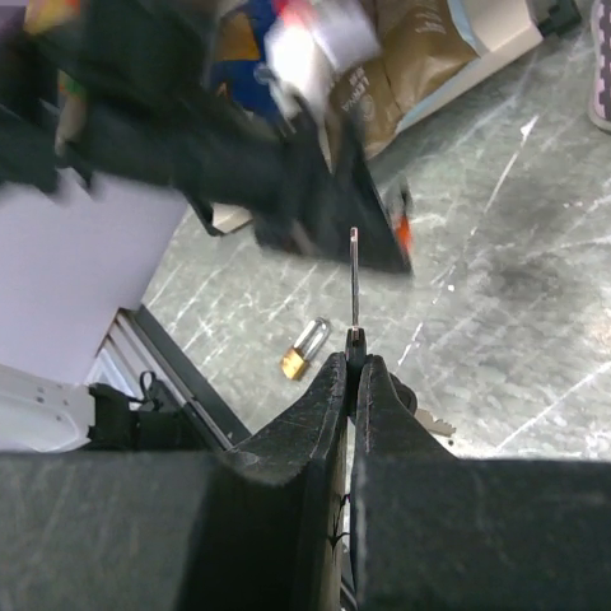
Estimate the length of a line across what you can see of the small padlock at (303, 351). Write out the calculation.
Physical size ~ 7.7 cm
Edges: (285, 376), (327, 320)
Size in the image = sqrt((327 - 285)**2 + (376 - 320)**2) = 70 px
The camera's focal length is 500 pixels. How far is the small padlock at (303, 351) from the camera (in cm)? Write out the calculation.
Depth = focal length * physical size / size in the image = 500 * 7.7 / 70 = 55.0 cm
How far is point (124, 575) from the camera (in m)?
0.029
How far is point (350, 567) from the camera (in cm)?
6.3
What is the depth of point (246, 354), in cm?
61.9
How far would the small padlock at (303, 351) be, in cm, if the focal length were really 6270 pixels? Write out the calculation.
Depth = focal length * physical size / size in the image = 6270 * 7.7 / 70 = 689.7 cm
